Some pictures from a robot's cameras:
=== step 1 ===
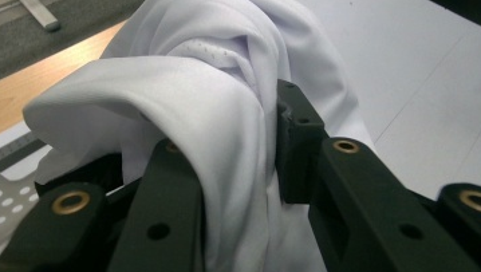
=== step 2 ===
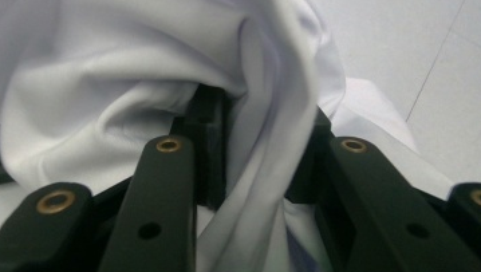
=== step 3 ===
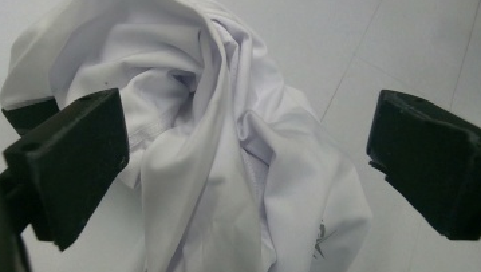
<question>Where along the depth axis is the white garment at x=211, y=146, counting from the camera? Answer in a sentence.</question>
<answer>The range from the camera to the white garment at x=211, y=146 is 112 millimetres.</answer>
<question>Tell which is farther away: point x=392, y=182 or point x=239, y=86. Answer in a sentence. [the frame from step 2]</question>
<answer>Checking point x=392, y=182 against point x=239, y=86, the farther from the camera turns out to be point x=239, y=86.</answer>
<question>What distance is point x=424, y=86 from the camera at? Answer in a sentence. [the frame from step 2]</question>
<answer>Point x=424, y=86 appears at a camera distance of 164 millimetres.</answer>
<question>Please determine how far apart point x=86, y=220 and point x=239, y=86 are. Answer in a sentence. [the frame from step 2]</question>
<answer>The actual distance between point x=86, y=220 and point x=239, y=86 is close to 62 millimetres.</answer>
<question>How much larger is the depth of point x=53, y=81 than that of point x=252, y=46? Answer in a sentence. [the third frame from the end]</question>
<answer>The difference in camera distance, point x=53, y=81 minus point x=252, y=46, is 284 millimetres.</answer>
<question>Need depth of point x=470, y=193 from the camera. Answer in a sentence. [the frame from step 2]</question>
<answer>In camera coordinates, point x=470, y=193 has a depth of 69 millimetres.</answer>
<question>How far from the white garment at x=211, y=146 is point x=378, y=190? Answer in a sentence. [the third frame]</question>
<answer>In the real scene, point x=378, y=190 and the white garment at x=211, y=146 are separated by 149 millimetres, point to point.</answer>
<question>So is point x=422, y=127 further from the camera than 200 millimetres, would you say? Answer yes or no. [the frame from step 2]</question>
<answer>No</answer>
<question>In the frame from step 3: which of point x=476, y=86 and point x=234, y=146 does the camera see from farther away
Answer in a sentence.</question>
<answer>Measured from the camera, the farther of point x=476, y=86 and point x=234, y=146 is point x=476, y=86.</answer>
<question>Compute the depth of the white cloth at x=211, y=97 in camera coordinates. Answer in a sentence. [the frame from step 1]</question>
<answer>The depth of the white cloth at x=211, y=97 is 84 millimetres.</answer>
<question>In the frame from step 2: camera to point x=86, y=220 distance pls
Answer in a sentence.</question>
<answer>The distance from the camera to point x=86, y=220 is 59 millimetres.</answer>
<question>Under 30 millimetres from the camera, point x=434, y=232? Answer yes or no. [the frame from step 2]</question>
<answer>No</answer>
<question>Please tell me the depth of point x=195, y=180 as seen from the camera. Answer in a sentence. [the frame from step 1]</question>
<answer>The camera's distance to point x=195, y=180 comes out to 69 millimetres.</answer>
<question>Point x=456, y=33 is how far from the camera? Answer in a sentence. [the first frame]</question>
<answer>Along the camera's viewing axis, point x=456, y=33 is 510 millimetres out.</answer>
